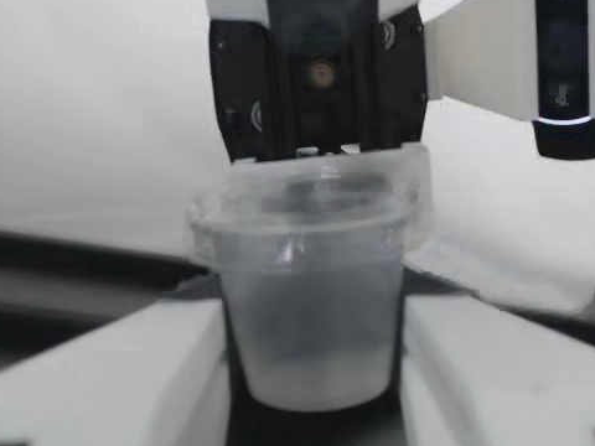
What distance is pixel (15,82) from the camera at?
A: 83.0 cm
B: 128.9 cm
A
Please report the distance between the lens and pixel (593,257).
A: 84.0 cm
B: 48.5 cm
A
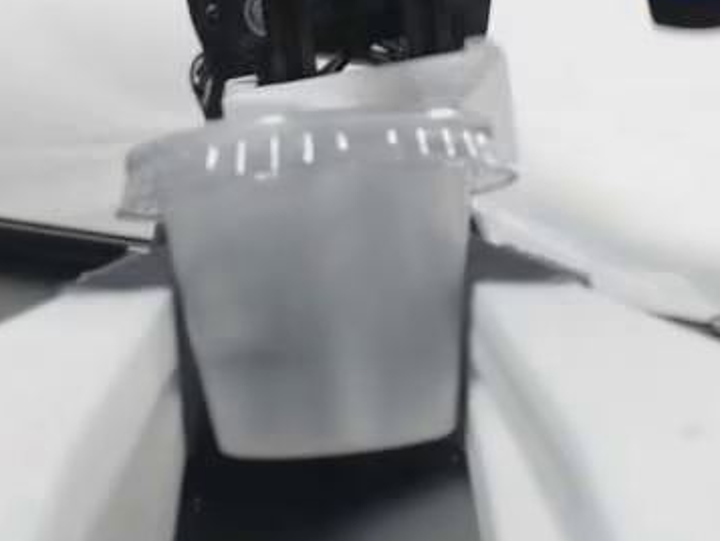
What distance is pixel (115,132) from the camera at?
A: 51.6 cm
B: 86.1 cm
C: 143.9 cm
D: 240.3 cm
B
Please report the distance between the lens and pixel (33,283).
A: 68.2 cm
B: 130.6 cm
A
